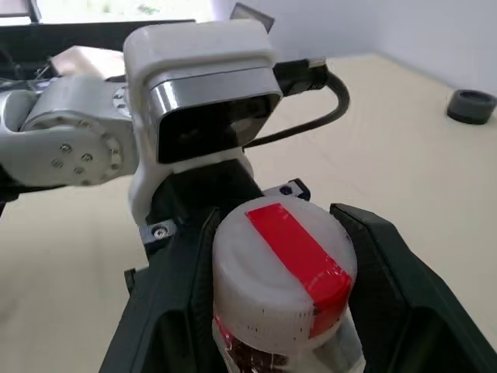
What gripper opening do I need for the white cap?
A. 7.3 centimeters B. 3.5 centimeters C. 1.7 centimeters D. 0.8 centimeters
B. 3.5 centimeters
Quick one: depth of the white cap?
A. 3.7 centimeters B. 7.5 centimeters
B. 7.5 centimeters
